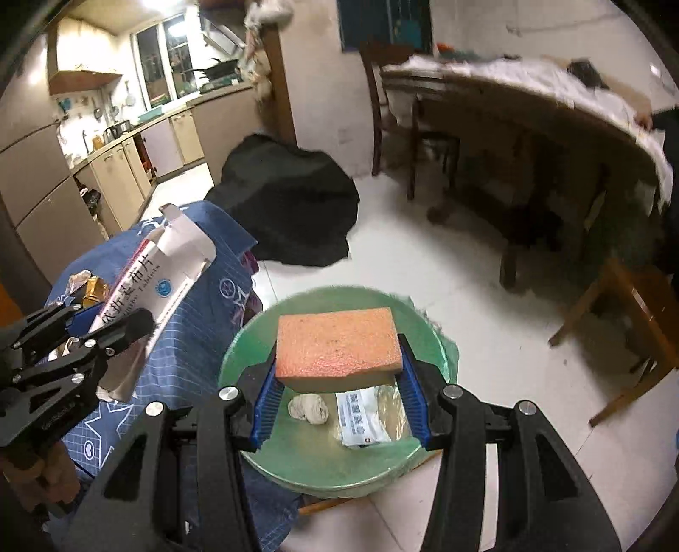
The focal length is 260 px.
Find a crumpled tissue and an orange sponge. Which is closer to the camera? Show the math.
Crumpled tissue: at (308, 408), depth ≈ 34.1 cm
Orange sponge: at (337, 344), depth ≈ 9.7 cm
Compare the depths: 9.7 < 34.1
Answer: orange sponge
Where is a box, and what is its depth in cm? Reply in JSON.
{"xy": [157, 276], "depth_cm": 12.5}
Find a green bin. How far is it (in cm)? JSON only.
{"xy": [297, 463], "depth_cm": 23.5}
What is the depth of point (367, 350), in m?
0.09
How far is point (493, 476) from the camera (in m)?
0.45
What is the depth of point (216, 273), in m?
0.47
